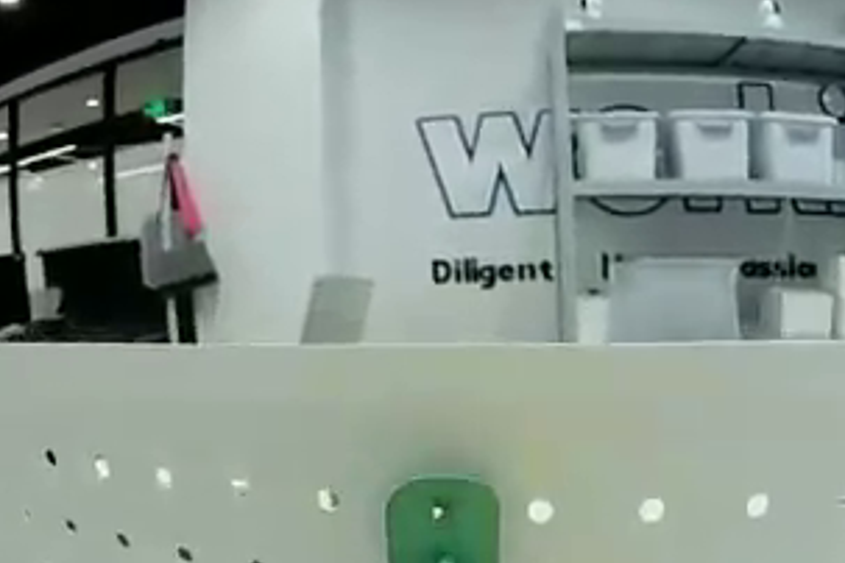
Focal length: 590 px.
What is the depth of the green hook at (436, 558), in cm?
13.0
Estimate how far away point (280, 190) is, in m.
2.385
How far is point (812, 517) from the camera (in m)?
0.118
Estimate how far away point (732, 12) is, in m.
2.189
